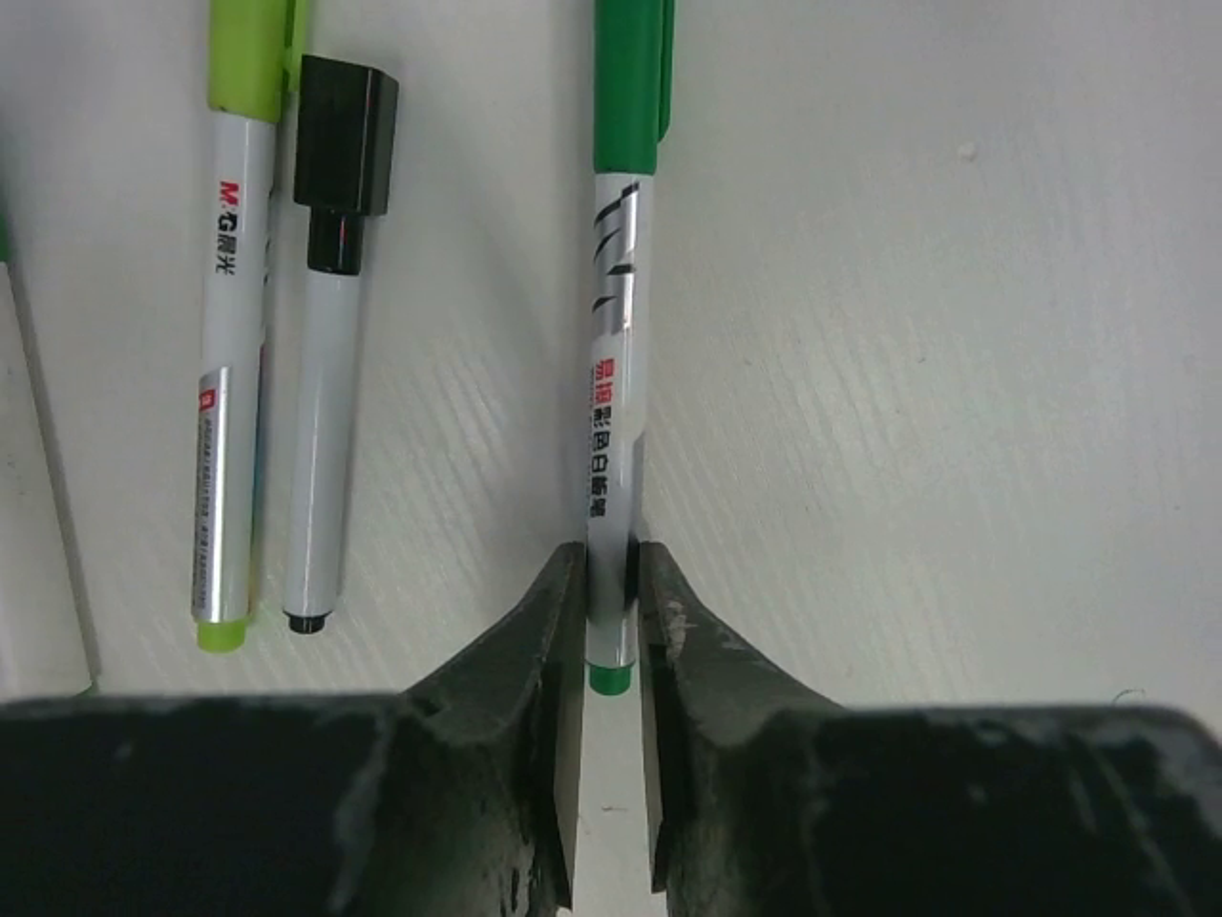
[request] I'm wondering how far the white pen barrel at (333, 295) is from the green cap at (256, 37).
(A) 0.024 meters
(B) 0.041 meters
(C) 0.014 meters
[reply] B
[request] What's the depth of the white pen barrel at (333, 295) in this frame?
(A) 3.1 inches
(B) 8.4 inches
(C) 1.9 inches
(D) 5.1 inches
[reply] D
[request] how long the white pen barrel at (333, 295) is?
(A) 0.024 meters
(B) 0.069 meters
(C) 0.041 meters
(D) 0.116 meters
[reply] B
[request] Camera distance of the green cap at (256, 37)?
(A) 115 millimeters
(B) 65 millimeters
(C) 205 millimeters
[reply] A
